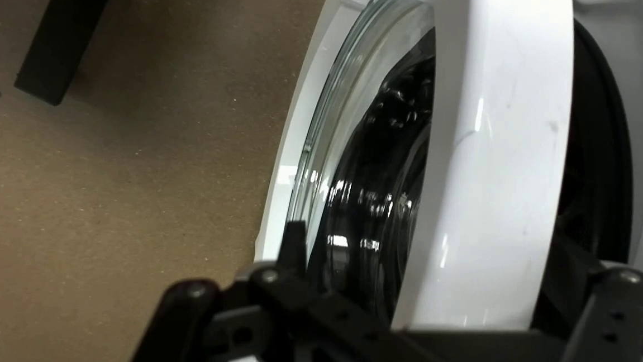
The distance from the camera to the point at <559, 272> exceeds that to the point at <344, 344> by 52 millimeters.
